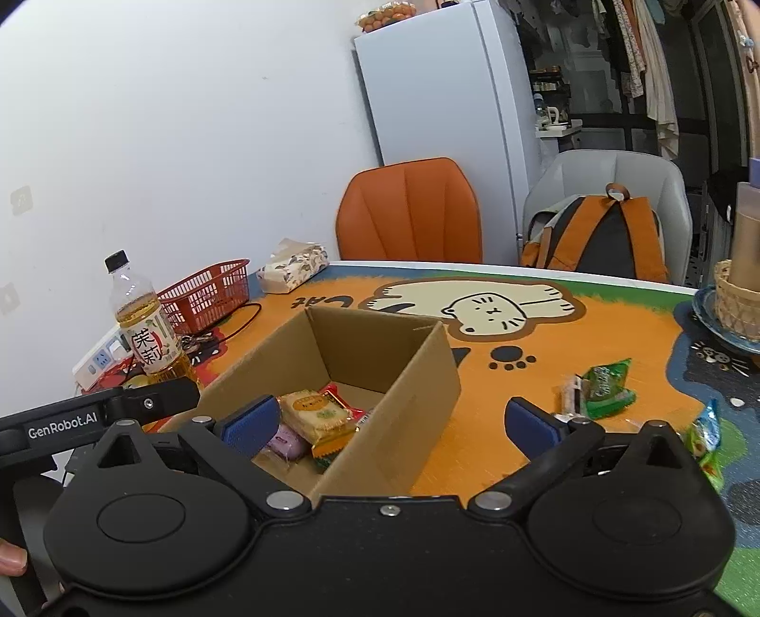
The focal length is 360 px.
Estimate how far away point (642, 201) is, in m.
0.62
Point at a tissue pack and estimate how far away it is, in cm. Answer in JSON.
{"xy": [292, 265], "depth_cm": 70.1}
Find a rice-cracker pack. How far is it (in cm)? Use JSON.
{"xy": [318, 413], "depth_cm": 28.3}
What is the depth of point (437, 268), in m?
0.65
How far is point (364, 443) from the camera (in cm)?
19.2
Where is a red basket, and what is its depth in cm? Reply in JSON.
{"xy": [208, 296], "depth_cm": 62.3}
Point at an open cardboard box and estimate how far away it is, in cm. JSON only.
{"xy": [418, 374], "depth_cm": 24.4}
